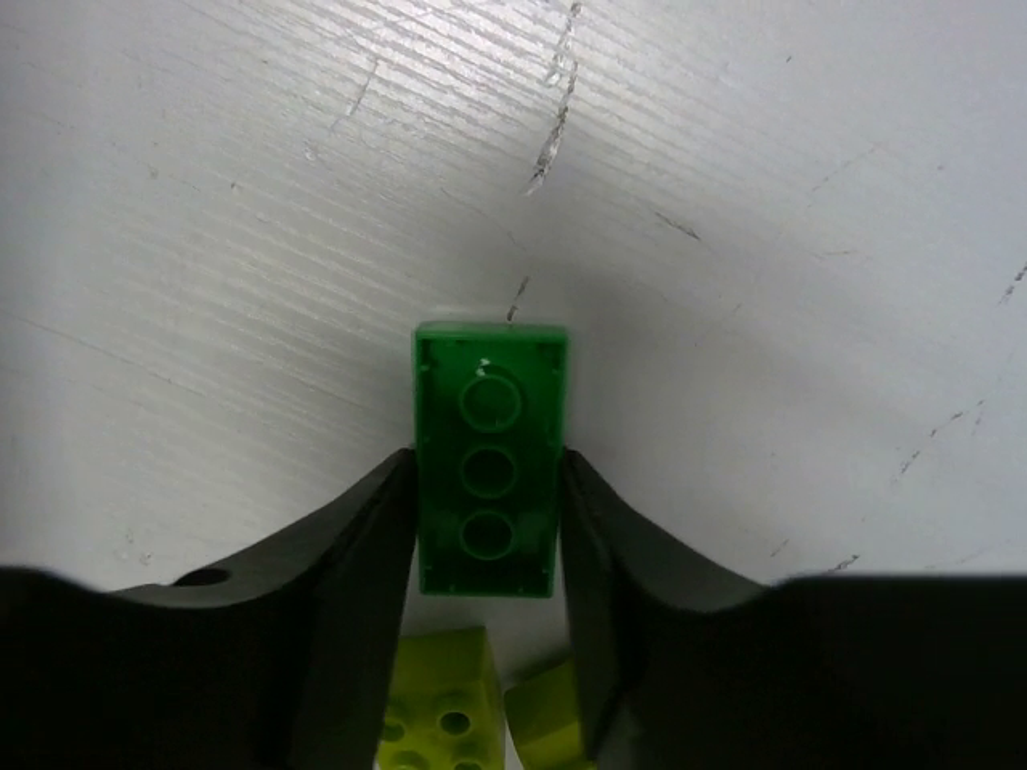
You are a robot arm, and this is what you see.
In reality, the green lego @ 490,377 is 3.1 centimetres wide.
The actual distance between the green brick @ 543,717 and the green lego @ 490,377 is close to 9.0 centimetres.
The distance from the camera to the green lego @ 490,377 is 12.9 centimetres.
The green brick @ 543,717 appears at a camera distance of 15.7 centimetres.
